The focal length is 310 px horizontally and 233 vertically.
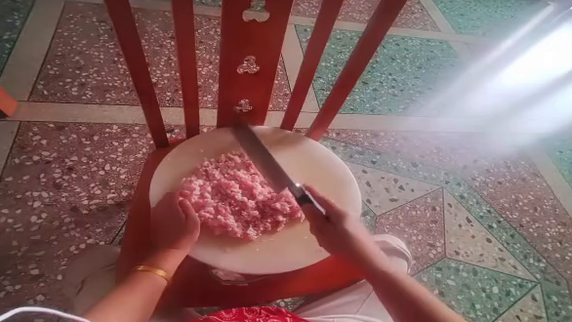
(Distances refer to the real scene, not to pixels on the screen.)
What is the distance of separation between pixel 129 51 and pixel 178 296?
31.59 inches

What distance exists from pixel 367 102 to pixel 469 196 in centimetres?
69.4

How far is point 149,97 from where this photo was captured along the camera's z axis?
495 millimetres

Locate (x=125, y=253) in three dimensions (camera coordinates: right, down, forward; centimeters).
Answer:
(-25.3, 19.4, 45.7)

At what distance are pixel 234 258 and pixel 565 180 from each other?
1.778 meters

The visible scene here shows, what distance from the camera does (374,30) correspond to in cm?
49.4

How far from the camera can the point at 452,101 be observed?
5.600 feet

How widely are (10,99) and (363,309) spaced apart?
1305 millimetres

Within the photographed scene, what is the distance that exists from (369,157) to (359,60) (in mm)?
800

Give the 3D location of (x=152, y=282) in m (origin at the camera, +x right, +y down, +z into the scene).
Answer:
(-0.161, 0.195, 0.346)

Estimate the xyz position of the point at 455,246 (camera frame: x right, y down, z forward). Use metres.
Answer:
(0.610, 0.412, 1.110)

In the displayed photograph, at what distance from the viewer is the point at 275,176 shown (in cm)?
42.6

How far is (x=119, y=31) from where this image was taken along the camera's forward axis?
1.303 feet

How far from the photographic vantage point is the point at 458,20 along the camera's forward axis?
216.7 centimetres

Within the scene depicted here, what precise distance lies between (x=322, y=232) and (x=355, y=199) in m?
0.222

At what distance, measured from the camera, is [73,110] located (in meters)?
1.101

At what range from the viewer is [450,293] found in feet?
3.231

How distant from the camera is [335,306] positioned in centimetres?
51.8
